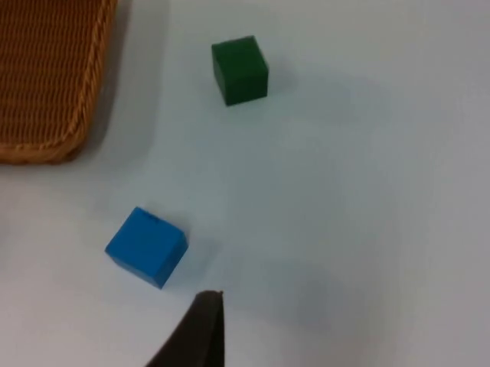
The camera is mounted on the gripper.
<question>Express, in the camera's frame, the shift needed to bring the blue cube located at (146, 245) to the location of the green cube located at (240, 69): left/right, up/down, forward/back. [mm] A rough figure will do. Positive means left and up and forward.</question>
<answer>[-80, +174, +78]</answer>
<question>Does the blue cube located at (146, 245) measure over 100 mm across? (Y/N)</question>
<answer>N</answer>
